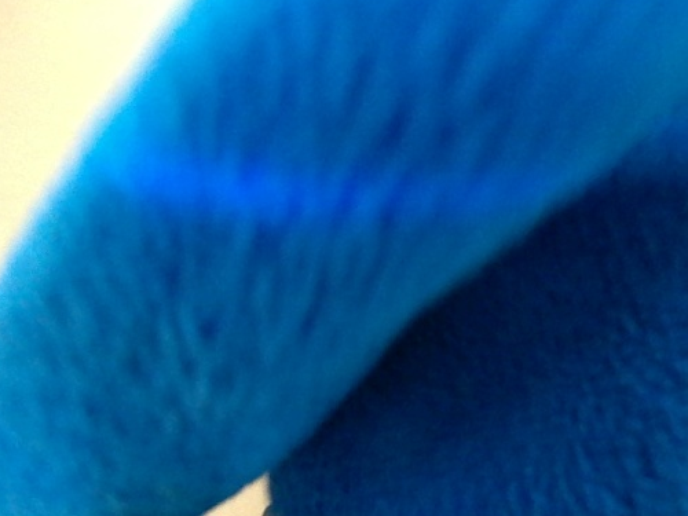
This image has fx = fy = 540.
Input: Estimate the distance that separates the surface at (313, 132) and the surface at (428, 487). Give it in inches.
Output: 2 inches.
Input: Give me the depth of the surface at (130, 224). Give it in inches.
Output: 3 inches.
Input: Straight-line distance, the surface at (114, 147) to the surface at (424, 395)? Give it in inches.
Output: 2 inches.
Input: Camera distance of the surface at (114, 147)? Give it in inches.
Output: 3 inches.
Input: What's the distance from my viewpoint to the surface at (424, 395)? Give it in inches.
Output: 3 inches.
Input: Tell me how far into the scene the surface at (428, 487) sits, measured from the camera. Give it in inches.
Output: 3 inches.
